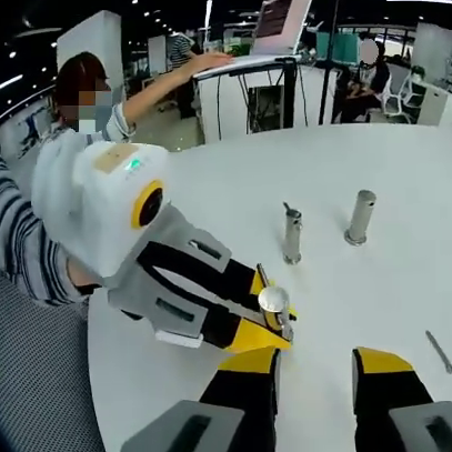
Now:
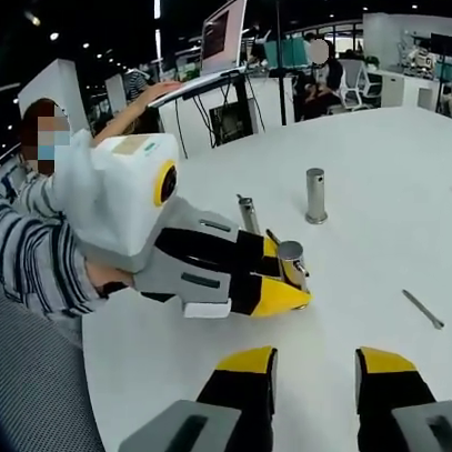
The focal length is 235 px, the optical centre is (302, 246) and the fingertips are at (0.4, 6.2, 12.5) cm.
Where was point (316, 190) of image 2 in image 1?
[363, 214]
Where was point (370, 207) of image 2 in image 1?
[408, 236]
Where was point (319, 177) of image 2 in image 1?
[370, 202]
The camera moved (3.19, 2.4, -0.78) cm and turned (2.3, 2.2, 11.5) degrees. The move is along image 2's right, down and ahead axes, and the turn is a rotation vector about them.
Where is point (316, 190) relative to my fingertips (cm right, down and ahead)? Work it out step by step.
Same point in image 1: (363, 214)
Lens distortion: small
Corrected for the turn = (363, 214) rotated by (-2.3, -2.2, -11.5) degrees = (347, 213)
Disparity in x = 347 − 316 = 31 px
Pixels from centre = 347 − 302 = 45 px
Depth = (focal length × move right − pixels from centre × move ahead) / disparity = (235 × 3.19 − 45 × (-0.78)) / 31 = (749.65 − (-35.1)) / 31 = 784.75 / 31 = 25.3 cm
Right of the camera = (x − centre x) × depth / focal length = (316 − 302) × 25.3 / 235 = 1.5 cm
Down from the camera = (y − centre y) × depth / focal length = (190 − 246) × 25.3 / 235 = -6.0 cm
From the fingertips = (right, down, depth) − fingertips = (1.5, -6.0, 25.3) − (0.4, 6.2, 12.5) = (1.1, -12.2, 12.8) cm
Would the fingertips close on that exact spot? no
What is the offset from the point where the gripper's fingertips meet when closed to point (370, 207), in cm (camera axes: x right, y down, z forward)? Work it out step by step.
Same point in image 1: (408, 236)
Lens distortion: too large to triangulate
Depth ≈ 30.1 cm
Right of the camera ≈ 9.0 cm
Down from the camera ≈ -5.2 cm
From the fingertips = (right, down, depth) − fingertips = (9.0, -5.2, 30.1) − (0.4, 6.2, 12.5) = (8.6, -11.4, 17.6) cm
Would the fingertips close on that exact spot? no
